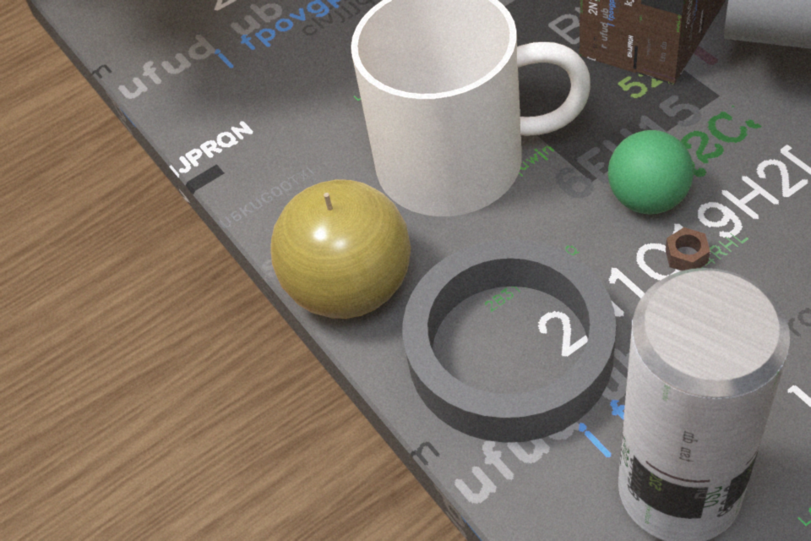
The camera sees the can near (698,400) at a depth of 37.6 cm.
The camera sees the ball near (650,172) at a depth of 55.1 cm.
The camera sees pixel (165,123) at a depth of 66.4 cm.
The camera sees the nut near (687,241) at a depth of 56.5 cm.
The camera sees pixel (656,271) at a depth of 56.2 cm.
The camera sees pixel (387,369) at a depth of 54.6 cm.
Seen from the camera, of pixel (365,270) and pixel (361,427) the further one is pixel (361,427).
